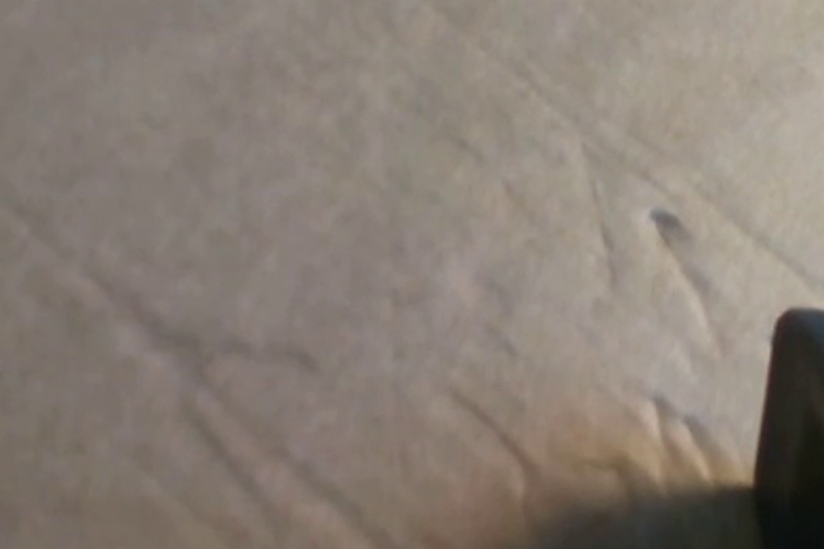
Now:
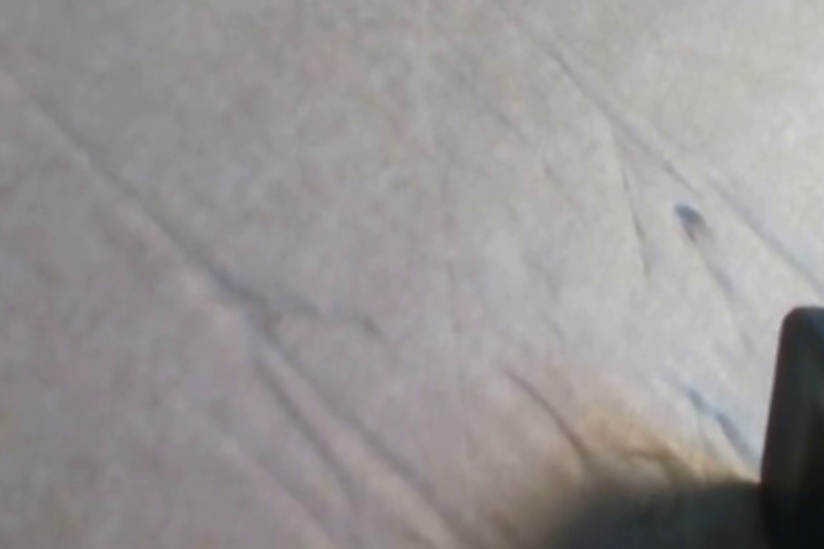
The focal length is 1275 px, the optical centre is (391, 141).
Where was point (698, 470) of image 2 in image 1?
[659, 475]
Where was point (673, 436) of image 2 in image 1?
[633, 443]
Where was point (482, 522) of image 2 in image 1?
[413, 541]
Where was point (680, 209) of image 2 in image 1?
[655, 214]
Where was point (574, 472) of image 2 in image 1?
[518, 486]
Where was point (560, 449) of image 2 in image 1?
[503, 464]
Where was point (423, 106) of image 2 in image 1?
[374, 140]
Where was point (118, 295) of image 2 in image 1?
[50, 351]
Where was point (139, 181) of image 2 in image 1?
[77, 242]
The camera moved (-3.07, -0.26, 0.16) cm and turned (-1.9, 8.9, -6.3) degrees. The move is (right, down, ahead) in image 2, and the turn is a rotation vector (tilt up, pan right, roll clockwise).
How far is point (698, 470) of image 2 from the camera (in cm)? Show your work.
In image 1: (659, 475)
Lens distortion: small
Without the rotation = (659, 475) rotated by (1.9, -8.9, 6.3) degrees = (421, 441)
Disparity in x = 421 - 698 = -277 px
Pixels from centre = 421 - 391 = 30 px
Depth = (focal length * move right - pixels from centre * move ahead) / disparity = (1275 * (-3.07) - 30 * 0.16) / (-277) = (-3914.25 - 4.8) / (-277) = -3919.05 / (-277) = 14.1 cm
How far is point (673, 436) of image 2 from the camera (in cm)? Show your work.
In image 1: (633, 443)
Lens distortion: small
Without the rotation = (633, 443) rotated by (1.9, -8.9, 6.3) degrees = (400, 408)
Disparity in x = 400 - 673 = -273 px
Pixels from centre = 400 - 391 = 9 px
Depth = (focal length * move right - pixels from centre * move ahead) / disparity = (1275 * (-3.07) - 9 * 0.16) / (-273) = (-3914.25 - 1.44) / (-273) = -3915.69 / (-273) = 14.3 cm
